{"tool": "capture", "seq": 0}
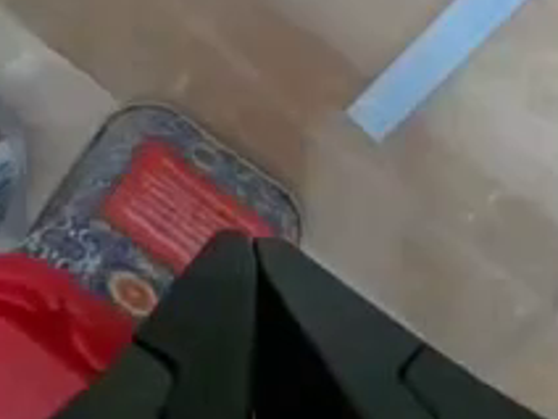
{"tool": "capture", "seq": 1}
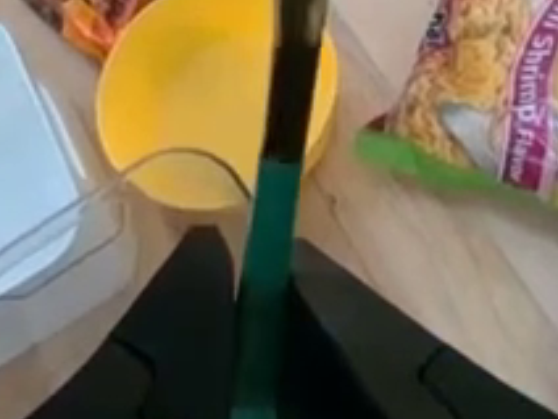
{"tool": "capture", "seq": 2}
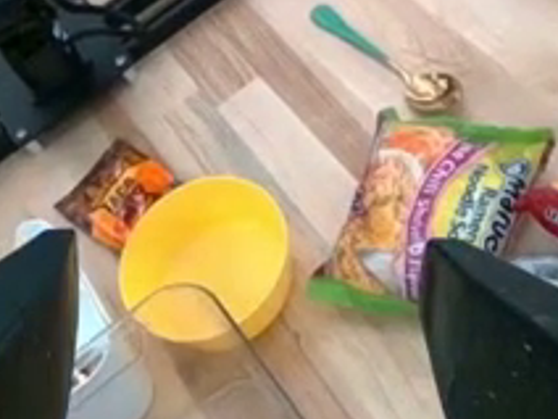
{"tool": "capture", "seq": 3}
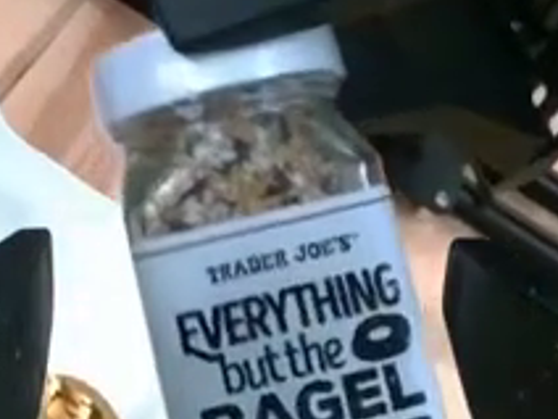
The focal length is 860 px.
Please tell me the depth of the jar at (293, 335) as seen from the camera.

131mm.

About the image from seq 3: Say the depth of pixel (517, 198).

637mm.

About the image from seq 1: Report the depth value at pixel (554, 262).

383mm.

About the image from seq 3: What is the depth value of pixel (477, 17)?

192mm.

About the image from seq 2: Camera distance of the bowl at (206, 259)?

596mm.

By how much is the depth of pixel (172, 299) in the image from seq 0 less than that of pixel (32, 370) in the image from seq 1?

348mm.

